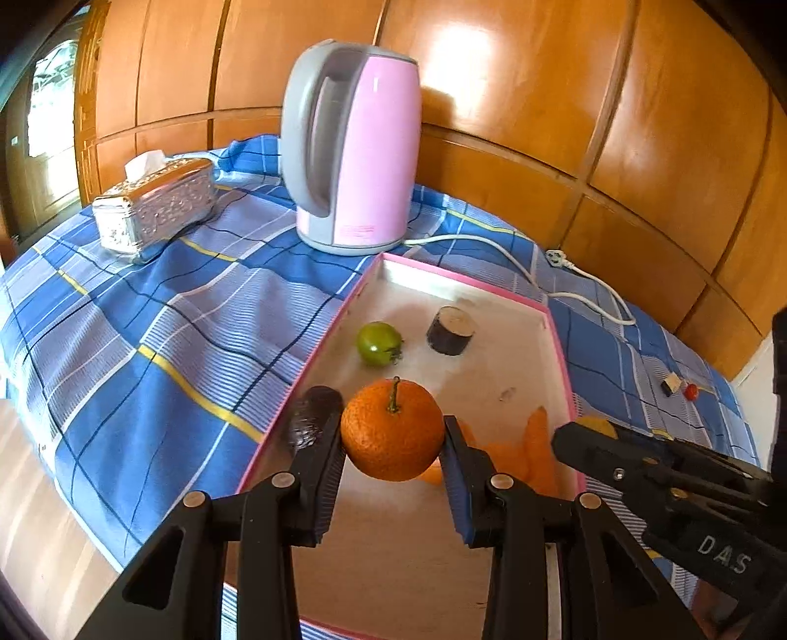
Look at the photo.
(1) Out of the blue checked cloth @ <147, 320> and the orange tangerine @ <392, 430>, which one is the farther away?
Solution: Looks like the blue checked cloth.
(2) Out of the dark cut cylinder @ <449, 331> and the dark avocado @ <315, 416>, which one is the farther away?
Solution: Looks like the dark cut cylinder.
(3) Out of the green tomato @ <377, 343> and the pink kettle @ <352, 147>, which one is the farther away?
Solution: Looks like the pink kettle.
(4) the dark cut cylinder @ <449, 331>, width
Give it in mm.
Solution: Around 34mm, I'd say.
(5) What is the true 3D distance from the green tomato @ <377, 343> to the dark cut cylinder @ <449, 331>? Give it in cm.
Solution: Just about 6.0cm.
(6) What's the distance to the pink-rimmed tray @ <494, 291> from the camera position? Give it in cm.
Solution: Around 29.0cm.
